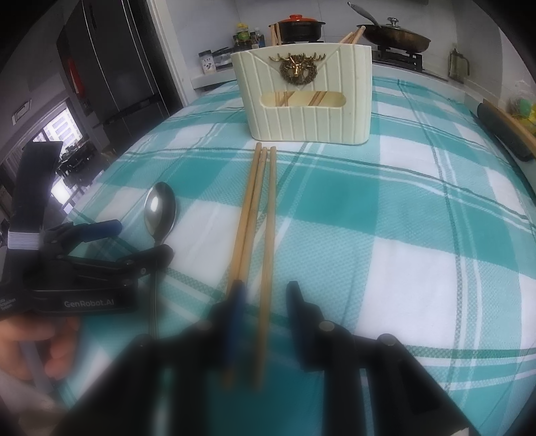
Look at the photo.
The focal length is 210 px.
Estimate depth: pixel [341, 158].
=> Looking through the camera, pixel [341, 158] is about 20.0 cm away.
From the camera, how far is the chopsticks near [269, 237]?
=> The estimated depth of the chopsticks near [269, 237] from the camera is 15.0 cm.
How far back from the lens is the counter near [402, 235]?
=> The counter near [402, 235] appears at a camera distance of 13.1 cm.
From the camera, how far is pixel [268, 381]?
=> Pixel [268, 381] has a depth from the camera of 9.2 cm.
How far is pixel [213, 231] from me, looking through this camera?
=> Pixel [213, 231] is at a depth of 16.7 cm.
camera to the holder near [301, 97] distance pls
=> The photo places the holder near [301, 97] at a depth of 18.7 cm.
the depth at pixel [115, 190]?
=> Looking through the camera, pixel [115, 190] is about 26.5 cm away.
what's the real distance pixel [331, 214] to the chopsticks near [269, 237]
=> A string stretched from pixel [331, 214] to the chopsticks near [269, 237] would measure 5.2 cm.
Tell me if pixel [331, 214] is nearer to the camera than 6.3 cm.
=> No.
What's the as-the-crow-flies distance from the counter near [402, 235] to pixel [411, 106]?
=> From the counter near [402, 235] to pixel [411, 106] it is 36.7 cm.
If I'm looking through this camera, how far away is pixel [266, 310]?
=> Pixel [266, 310] has a depth from the camera of 11.8 cm.
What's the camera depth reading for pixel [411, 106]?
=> The photo places pixel [411, 106] at a depth of 28.6 cm.
